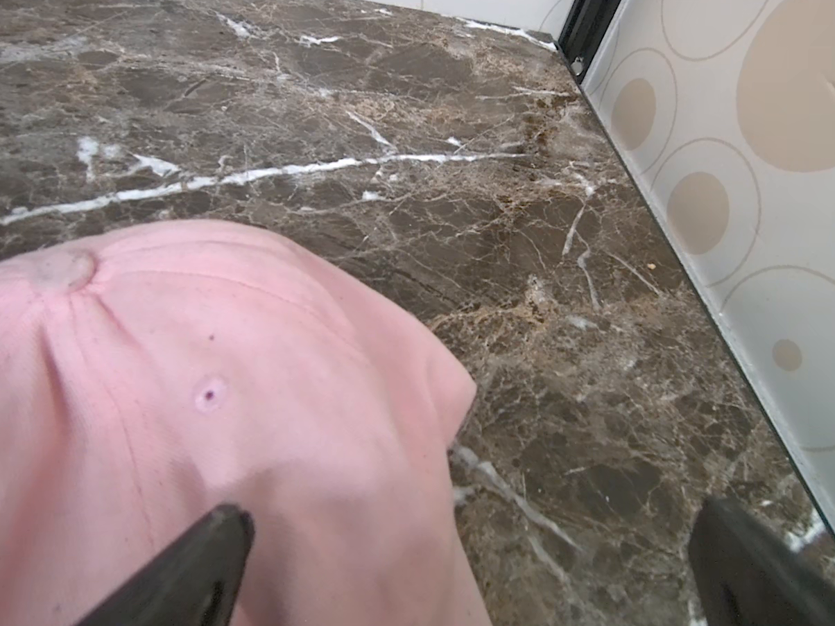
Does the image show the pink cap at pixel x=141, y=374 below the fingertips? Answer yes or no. No.
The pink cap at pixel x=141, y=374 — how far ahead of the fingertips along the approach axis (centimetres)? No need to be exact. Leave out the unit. 3
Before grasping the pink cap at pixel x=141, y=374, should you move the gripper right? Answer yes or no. No.
